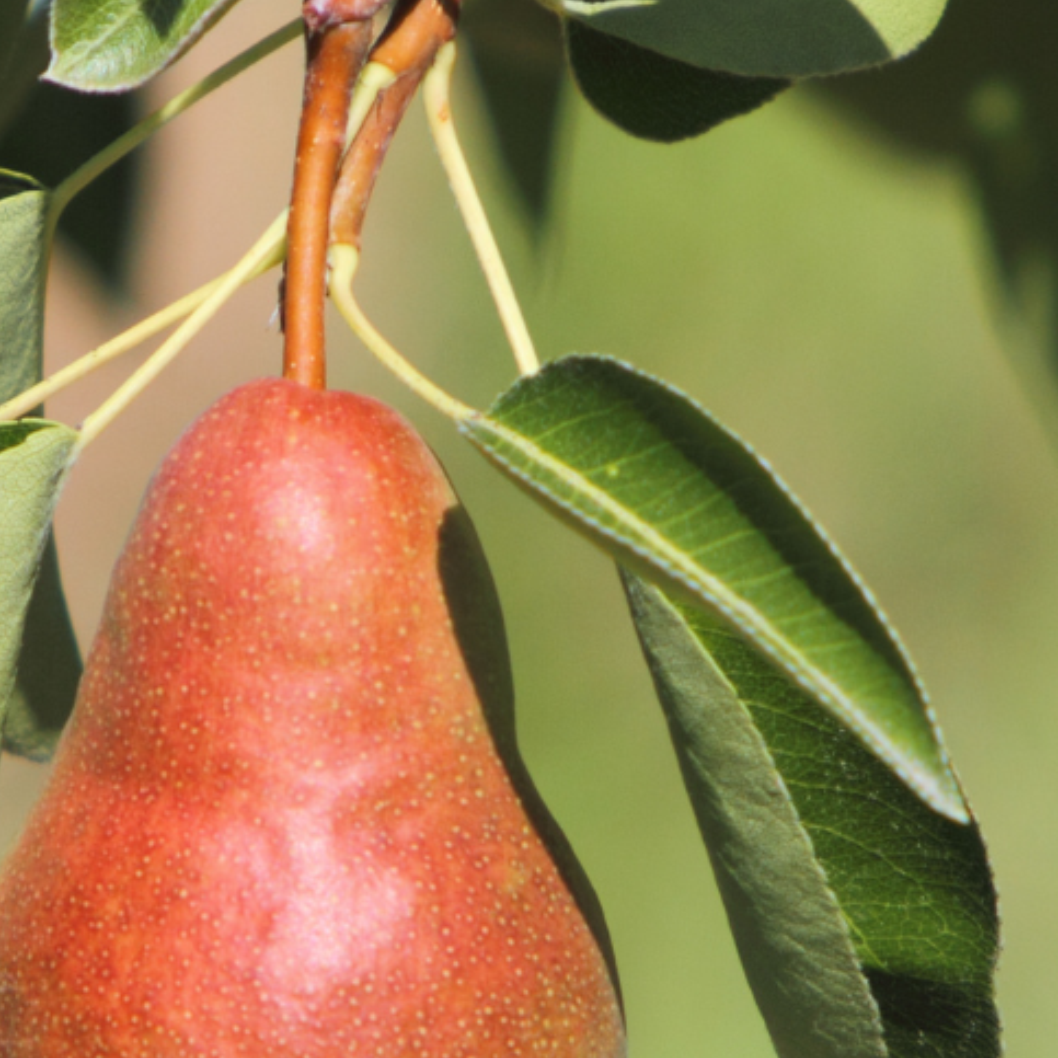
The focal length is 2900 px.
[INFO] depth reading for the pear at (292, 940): 0.275 meters
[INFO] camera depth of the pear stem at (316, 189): 0.289 meters
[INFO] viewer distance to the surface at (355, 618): 0.293 meters
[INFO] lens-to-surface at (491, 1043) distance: 0.277 meters
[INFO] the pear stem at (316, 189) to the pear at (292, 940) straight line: 0.074 meters
